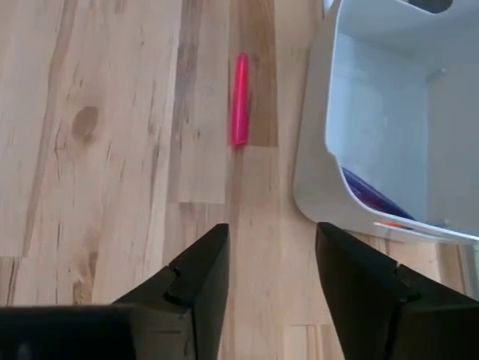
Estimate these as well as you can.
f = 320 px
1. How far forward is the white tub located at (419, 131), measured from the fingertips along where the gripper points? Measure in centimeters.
19.5
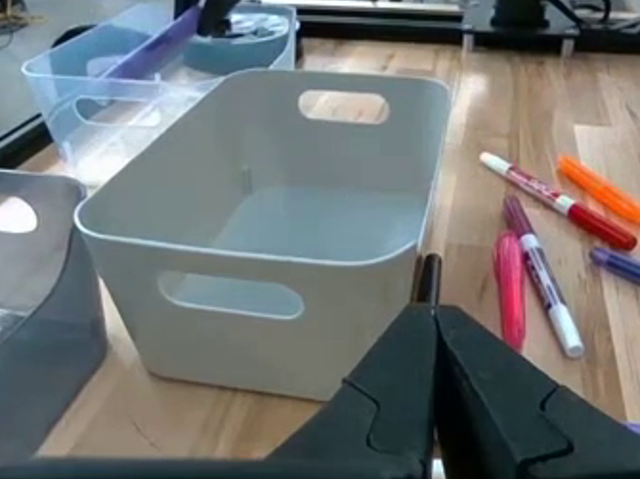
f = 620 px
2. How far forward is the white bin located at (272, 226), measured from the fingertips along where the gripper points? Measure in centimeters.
29.0
